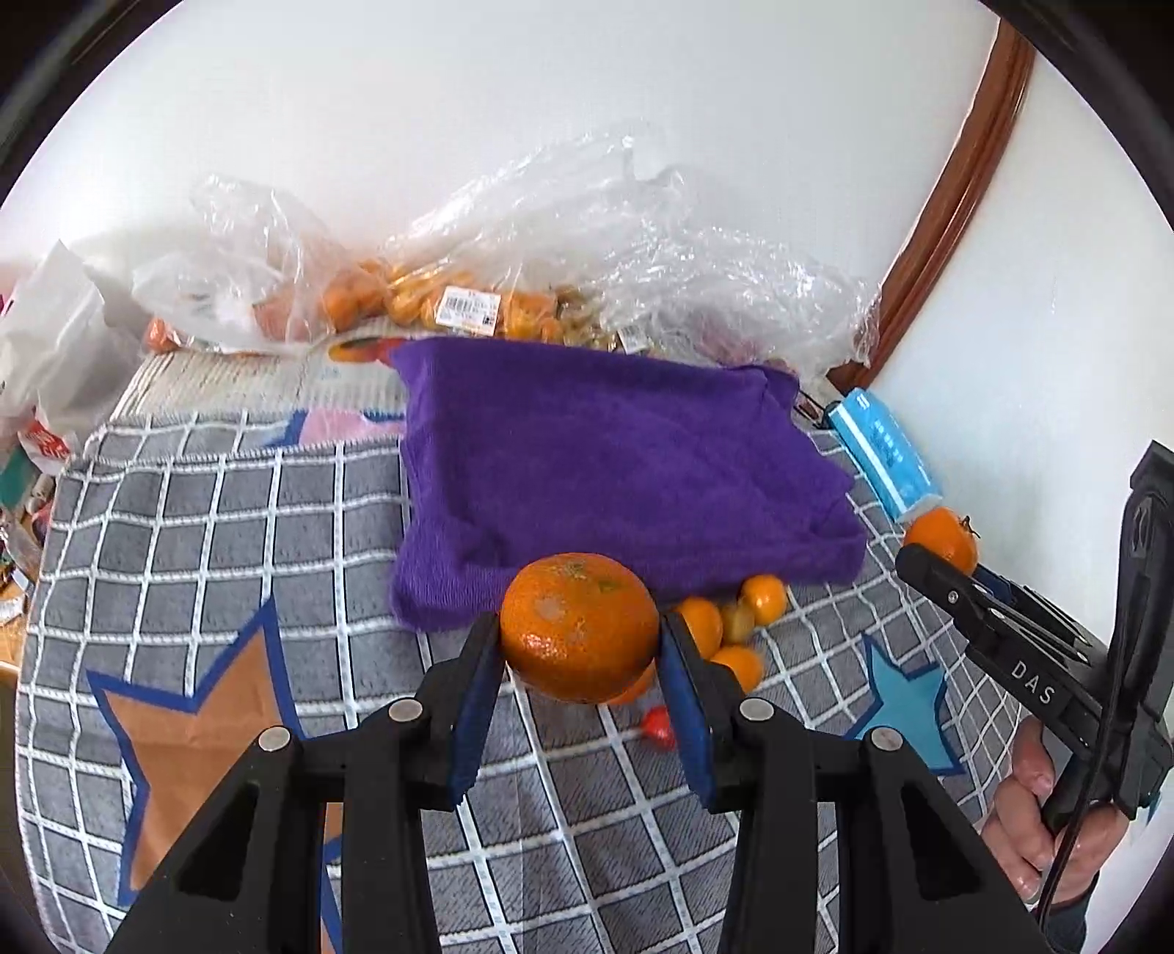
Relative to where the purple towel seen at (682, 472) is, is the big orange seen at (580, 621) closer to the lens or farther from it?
closer
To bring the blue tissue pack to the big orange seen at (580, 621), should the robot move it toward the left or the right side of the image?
left
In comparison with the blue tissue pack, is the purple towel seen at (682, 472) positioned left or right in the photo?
left
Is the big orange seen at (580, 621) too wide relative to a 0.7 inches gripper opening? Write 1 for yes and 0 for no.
1
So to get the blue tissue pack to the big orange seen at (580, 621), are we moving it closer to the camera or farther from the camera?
closer
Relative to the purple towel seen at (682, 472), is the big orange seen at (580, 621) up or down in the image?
down
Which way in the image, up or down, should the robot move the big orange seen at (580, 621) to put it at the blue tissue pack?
up
